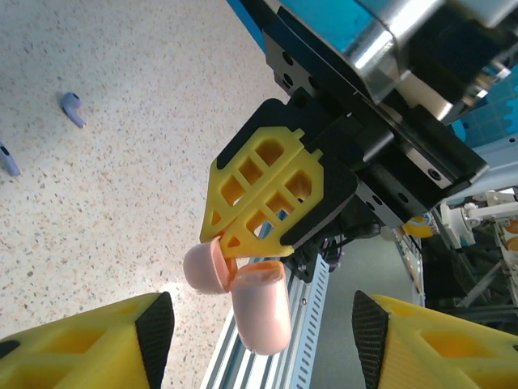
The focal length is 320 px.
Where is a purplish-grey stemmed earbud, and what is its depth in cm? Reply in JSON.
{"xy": [70, 101], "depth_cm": 28.7}
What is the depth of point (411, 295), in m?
0.82
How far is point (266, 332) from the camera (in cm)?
11.0
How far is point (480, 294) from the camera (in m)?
3.21
